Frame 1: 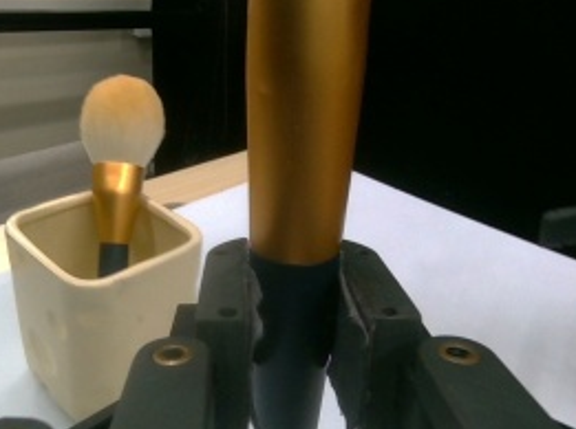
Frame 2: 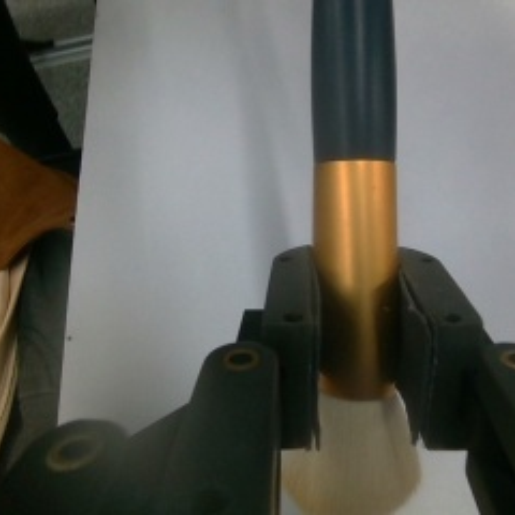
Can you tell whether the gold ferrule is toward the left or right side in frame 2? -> right
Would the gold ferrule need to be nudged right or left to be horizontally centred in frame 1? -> right
